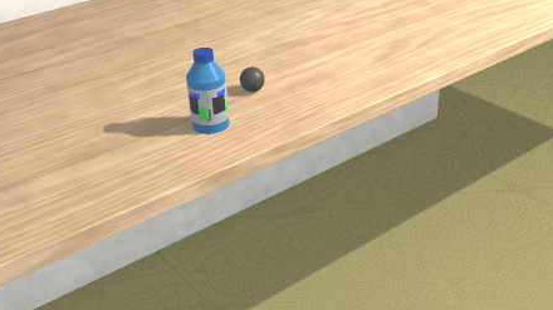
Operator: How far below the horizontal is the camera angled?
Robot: around 32°
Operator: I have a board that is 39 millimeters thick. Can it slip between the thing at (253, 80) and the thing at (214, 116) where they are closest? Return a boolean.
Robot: true
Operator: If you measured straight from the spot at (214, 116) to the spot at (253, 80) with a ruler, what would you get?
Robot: around 134 millimeters
